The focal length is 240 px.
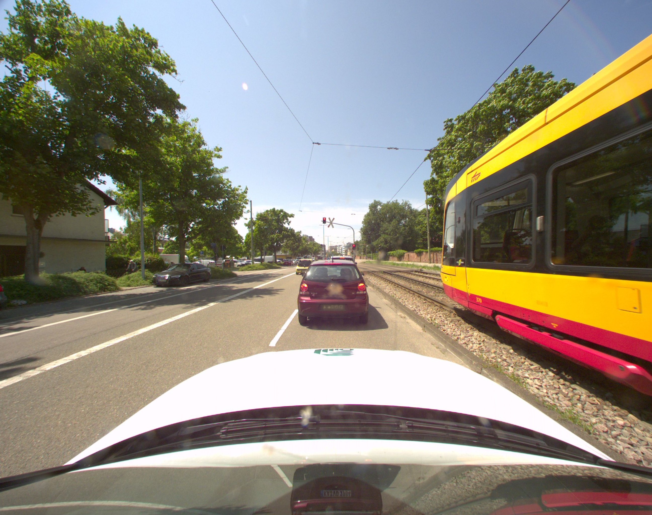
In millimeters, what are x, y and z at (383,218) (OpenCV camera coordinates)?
(15446, -10920, 71479)

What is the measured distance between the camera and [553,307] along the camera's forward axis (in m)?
2.97

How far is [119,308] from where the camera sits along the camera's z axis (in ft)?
26.9

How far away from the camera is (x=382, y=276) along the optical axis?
19204 mm

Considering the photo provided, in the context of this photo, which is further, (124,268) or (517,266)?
(124,268)

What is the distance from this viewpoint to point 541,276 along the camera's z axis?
3.10 meters

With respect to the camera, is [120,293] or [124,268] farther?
[124,268]

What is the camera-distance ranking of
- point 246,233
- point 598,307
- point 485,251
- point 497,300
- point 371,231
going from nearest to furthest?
point 598,307 → point 497,300 → point 485,251 → point 246,233 → point 371,231

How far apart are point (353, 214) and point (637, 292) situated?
908 inches

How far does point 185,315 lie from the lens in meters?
6.52

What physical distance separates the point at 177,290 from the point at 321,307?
11.7m

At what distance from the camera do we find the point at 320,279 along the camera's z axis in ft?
17.3

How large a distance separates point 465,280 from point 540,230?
9.89 ft

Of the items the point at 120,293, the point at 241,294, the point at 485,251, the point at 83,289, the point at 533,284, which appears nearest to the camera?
the point at 533,284

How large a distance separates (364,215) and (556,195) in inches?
2783

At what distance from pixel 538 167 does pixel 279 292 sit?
31.8ft

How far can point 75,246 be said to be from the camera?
18.2 meters

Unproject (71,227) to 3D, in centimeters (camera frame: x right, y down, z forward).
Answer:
(-1917, -206, 1806)

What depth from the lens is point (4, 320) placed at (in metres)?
7.16

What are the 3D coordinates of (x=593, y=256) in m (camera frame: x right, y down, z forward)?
(2.84, 0.01, 2.64)

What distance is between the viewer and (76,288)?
11480 millimetres

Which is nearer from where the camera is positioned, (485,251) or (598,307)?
(598,307)

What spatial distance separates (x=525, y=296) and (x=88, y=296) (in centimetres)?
1643
